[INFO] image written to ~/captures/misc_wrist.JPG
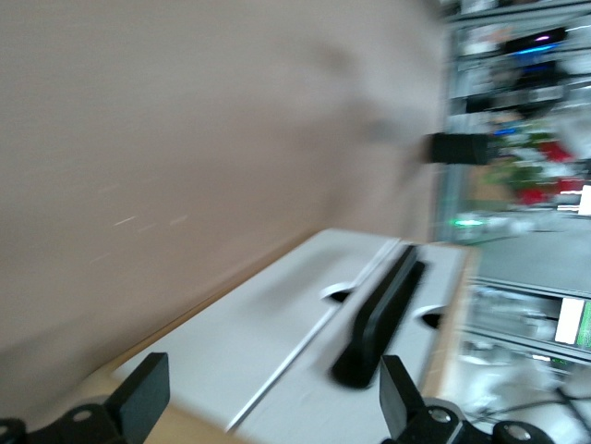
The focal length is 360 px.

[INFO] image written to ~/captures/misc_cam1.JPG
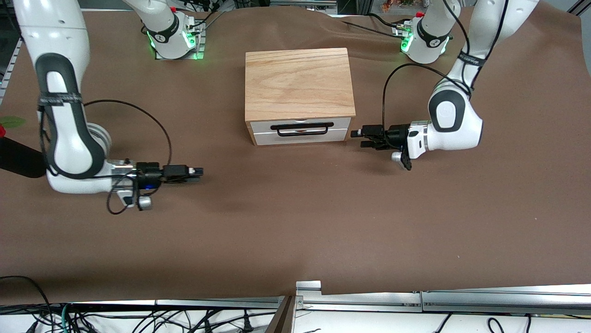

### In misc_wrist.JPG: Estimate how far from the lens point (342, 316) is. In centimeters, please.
Roughly 30.2 centimeters

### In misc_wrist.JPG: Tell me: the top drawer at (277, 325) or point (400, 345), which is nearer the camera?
Point (400, 345)

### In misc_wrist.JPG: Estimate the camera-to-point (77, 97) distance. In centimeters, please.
Roughly 21.9 centimeters

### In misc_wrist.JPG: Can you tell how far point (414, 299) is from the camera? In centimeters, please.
Roughly 30.8 centimeters

